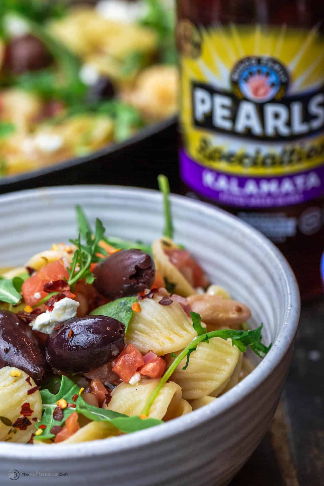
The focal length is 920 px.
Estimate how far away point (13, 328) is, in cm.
26.8
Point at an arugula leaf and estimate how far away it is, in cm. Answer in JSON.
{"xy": [205, 337], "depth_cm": 27.0}
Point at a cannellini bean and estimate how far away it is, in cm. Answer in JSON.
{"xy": [219, 311], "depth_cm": 29.2}
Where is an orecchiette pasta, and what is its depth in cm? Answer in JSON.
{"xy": [141, 394], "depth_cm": 26.2}
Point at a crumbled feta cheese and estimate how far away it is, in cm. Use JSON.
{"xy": [55, 315], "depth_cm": 27.2}
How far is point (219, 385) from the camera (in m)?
0.273
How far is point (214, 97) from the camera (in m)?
0.362
